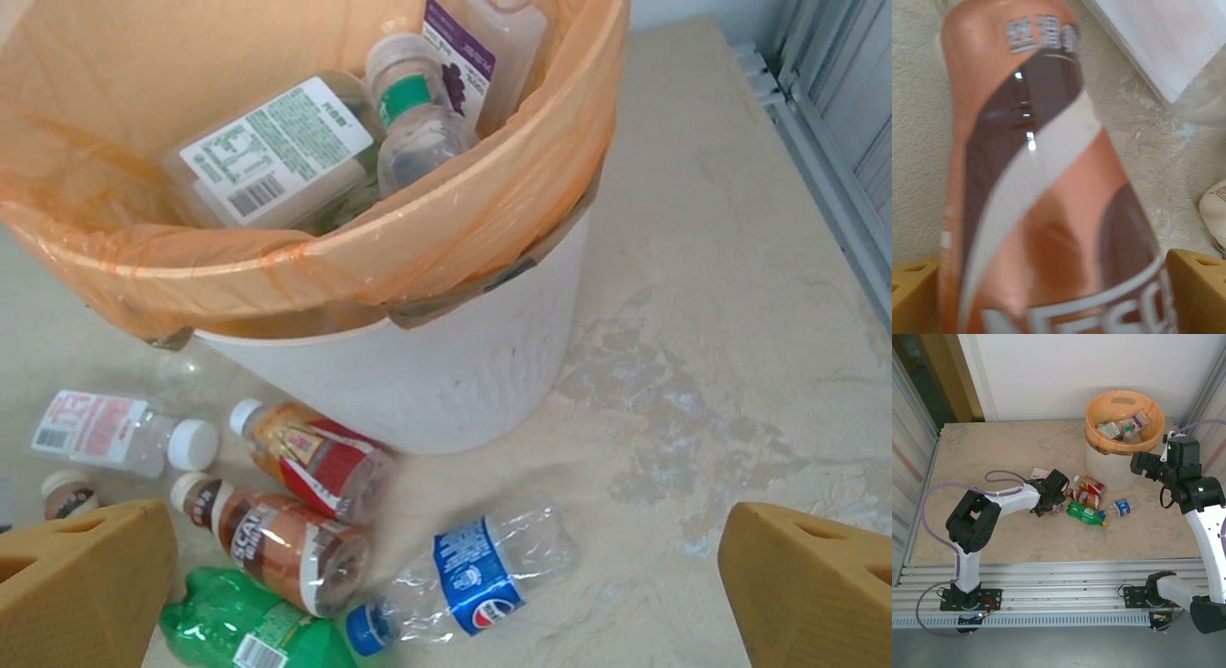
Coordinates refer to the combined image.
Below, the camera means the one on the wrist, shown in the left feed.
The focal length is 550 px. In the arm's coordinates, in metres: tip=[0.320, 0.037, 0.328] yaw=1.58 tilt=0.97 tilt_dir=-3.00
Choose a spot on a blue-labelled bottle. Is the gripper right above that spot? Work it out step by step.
Blue-labelled bottle: pixel (460, 578)
Going straight down, the gripper lands at: (537, 600)
Gap right in the image ≈ -0.044 m
Gap up in the image ≈ 0.011 m
Image right, in the arm's axes = (cos(yaw), sin(yaw)) = (cos(1.58), sin(1.58)) = (-0.009, 1.000)
Image up, in the arm's axes = (-sin(yaw), cos(yaw)) = (-1.000, -0.009)
Move = gap right * image right + gap up * image up = -0.044 * (-0.009, 1.000) + 0.011 * (-1.000, -0.009) = (-0.011, -0.044) m
Target = tip + move = (0.320, 0.037) + (-0.011, -0.044) = (0.309, -0.007) m
Length of the move = sqrt((-0.011)^2 + (-0.044)^2) = 0.045 m
Lined up (within 0.02 m)? 0.045 >= 0.02, so no
